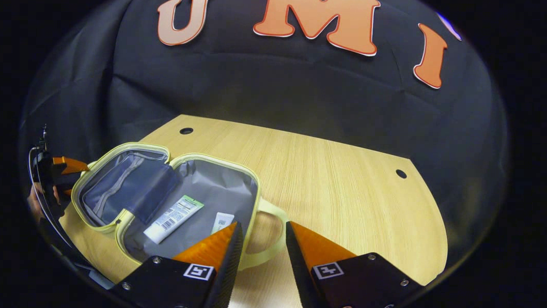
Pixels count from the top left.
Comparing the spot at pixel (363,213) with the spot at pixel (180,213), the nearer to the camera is the spot at pixel (180,213).
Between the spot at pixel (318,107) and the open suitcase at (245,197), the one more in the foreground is the open suitcase at (245,197).
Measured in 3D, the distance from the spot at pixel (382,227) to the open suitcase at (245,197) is 34.3 cm.
